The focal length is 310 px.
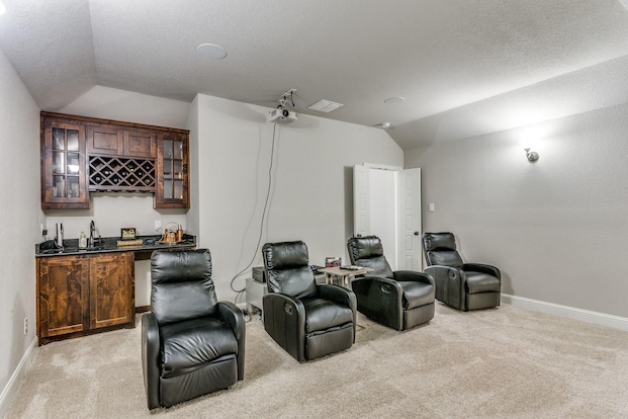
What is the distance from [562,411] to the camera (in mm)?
2146

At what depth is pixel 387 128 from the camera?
5.62 metres

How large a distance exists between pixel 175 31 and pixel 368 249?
323 centimetres

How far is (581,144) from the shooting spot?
12.7 ft

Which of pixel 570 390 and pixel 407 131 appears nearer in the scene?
pixel 570 390

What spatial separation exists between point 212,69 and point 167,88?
34.6 inches

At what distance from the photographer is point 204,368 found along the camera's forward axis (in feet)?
7.42

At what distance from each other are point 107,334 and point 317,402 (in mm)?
2636

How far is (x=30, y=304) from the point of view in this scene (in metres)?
3.00

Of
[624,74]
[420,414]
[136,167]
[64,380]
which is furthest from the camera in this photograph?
[136,167]

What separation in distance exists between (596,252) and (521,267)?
0.87 m

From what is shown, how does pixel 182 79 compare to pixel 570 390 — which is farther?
pixel 182 79

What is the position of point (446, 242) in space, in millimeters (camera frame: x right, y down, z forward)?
(2094, 518, 4894)

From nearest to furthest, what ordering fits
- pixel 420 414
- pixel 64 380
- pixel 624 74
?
pixel 420 414
pixel 64 380
pixel 624 74

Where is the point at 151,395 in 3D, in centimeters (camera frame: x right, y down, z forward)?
(-111, 126, 210)

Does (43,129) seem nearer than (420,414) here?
No

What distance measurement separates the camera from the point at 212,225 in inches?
160

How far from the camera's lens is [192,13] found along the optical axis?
7.68 feet

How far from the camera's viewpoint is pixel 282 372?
2.67m

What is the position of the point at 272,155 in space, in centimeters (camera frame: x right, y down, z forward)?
(-62, -81, 460)

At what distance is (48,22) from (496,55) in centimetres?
378

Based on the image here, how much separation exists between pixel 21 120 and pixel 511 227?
591 centimetres

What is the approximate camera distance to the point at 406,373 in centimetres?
263
